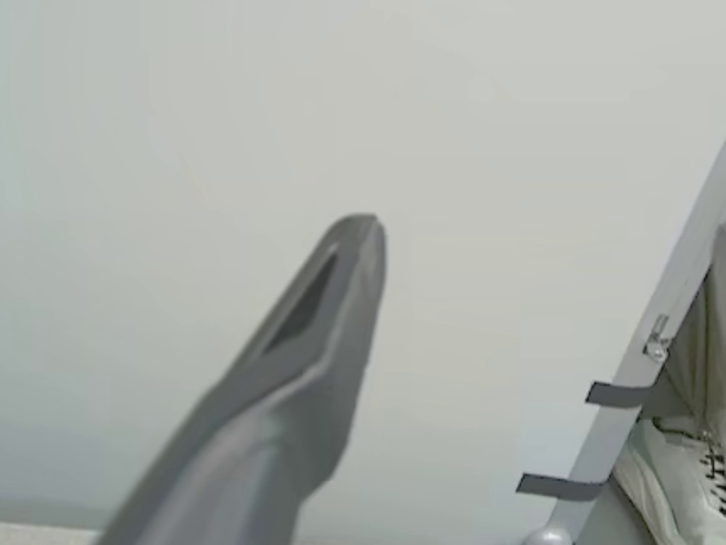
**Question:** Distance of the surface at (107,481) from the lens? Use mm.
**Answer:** 630 mm

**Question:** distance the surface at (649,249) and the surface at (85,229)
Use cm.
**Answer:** 35.5 cm

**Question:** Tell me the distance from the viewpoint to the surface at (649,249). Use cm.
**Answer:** 54.6 cm

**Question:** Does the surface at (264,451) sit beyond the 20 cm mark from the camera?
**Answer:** no

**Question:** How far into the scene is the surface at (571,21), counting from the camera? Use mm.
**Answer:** 467 mm

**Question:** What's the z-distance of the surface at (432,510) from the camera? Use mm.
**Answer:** 657 mm

